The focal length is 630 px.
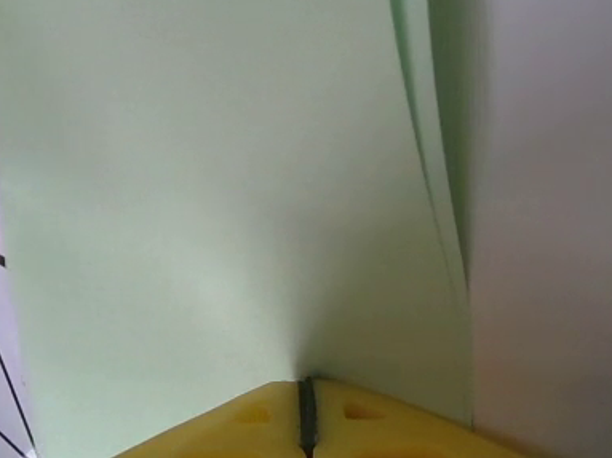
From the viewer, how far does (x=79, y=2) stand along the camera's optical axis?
3.67 inches

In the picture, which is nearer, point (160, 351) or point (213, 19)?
point (213, 19)

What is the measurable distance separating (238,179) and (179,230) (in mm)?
20

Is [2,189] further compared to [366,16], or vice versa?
[2,189]

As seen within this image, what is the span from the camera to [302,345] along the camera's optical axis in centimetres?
9.3

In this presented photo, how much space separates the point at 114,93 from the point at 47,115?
1.01 inches

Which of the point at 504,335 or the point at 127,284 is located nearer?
the point at 504,335

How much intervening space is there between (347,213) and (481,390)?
1.00 inches

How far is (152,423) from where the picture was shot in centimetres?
14.4

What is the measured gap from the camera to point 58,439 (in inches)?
7.91

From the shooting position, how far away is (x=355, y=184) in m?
0.073

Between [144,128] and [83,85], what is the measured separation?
16 millimetres

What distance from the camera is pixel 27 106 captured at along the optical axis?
0.390ft

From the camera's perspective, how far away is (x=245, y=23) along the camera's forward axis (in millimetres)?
73

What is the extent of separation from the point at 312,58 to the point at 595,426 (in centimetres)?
4.8

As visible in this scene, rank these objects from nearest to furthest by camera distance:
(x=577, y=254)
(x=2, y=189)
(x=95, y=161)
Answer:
(x=577, y=254), (x=95, y=161), (x=2, y=189)

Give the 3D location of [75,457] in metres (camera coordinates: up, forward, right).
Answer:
(-0.070, 0.197, -0.070)

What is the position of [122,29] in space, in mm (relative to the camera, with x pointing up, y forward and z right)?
(29, 89, -27)

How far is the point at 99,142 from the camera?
10.7cm

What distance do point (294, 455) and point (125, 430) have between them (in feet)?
0.329

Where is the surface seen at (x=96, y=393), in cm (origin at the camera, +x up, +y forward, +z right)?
(-4.1, 16.0, -5.2)

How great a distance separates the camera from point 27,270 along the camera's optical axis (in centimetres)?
15.7

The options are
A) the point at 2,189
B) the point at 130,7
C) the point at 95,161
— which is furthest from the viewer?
the point at 2,189
